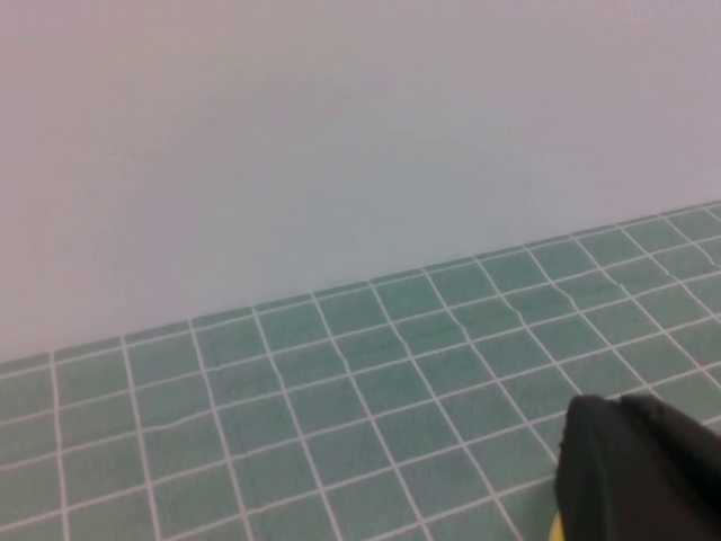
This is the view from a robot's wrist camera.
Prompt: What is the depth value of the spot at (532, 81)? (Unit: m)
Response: 0.496 m.

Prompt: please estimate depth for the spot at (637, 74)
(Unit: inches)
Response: 20.8 in.

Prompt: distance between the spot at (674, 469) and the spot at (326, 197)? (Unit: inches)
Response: 16.6 in.

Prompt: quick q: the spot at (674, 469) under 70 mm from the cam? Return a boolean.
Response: False

